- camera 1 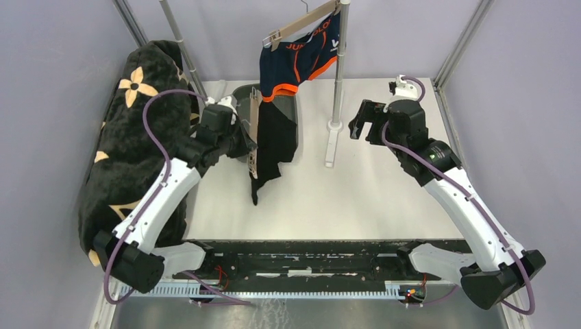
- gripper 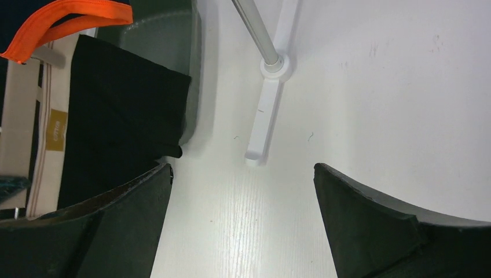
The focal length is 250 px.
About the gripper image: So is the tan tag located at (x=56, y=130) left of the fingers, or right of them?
left

